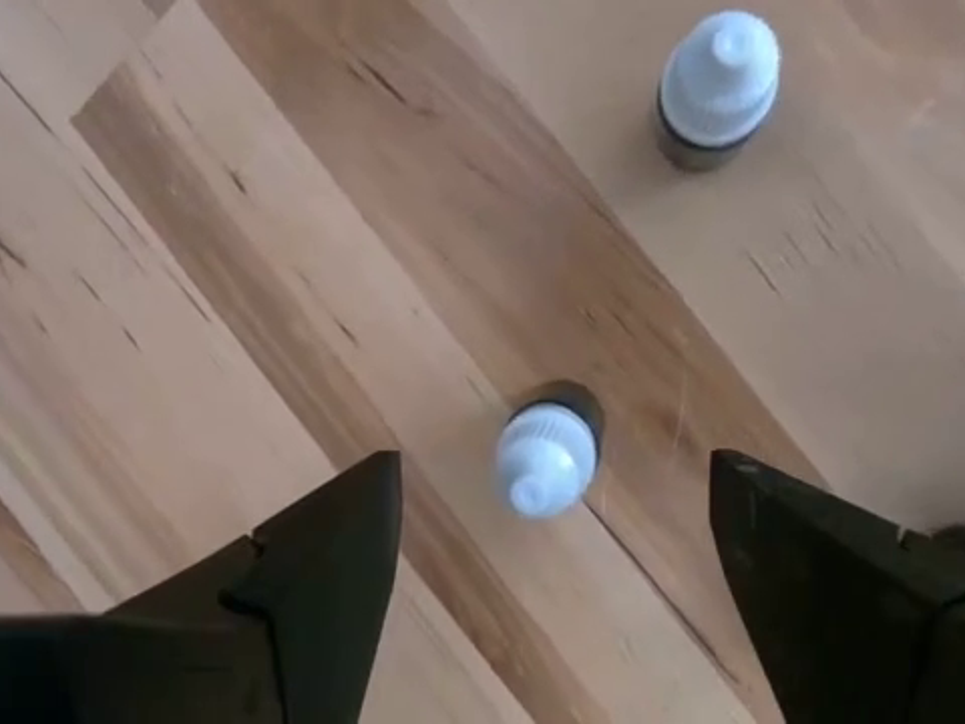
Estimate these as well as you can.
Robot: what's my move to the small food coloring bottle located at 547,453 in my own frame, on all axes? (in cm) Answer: Left by 0.3 centimeters, up by 0.4 centimeters, forward by 0.0 centimeters
